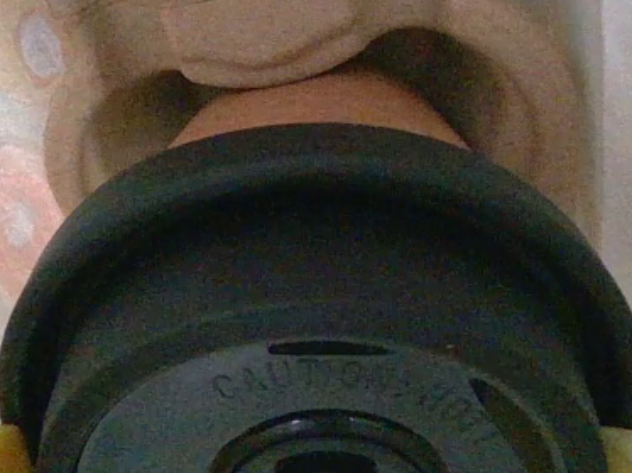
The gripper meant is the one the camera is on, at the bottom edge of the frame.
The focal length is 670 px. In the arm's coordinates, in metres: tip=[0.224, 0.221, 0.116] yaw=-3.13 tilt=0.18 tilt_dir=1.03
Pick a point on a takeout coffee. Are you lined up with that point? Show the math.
Takeout coffee: at (321, 375)
Spot straight below the gripper: (302, 460)
Error right in the picture ~ 0.002 m
Error up in the picture ~ 0.028 m
Picture right, in the arm's axes = (cos(yaw), sin(yaw)) = (cos(-3.13), sin(-3.13)) = (-1.000, -0.012)
Picture up, in the arm's axes = (-sin(yaw), cos(yaw)) = (0.012, -1.000)
Move = error right * picture right + error up * picture up = 0.002 * (-1.000, -0.012) + 0.028 * (0.012, -1.000) = (-0.002, -0.028) m
Goal = tip + move = (0.224, 0.221) + (-0.002, -0.028) = (0.222, 0.193) m
Distance to move = sqrt((-0.002)**2 + (-0.028)**2) = 0.028 m
Lined up (within 0.02 m)? 0.028 >= 0.02, so no
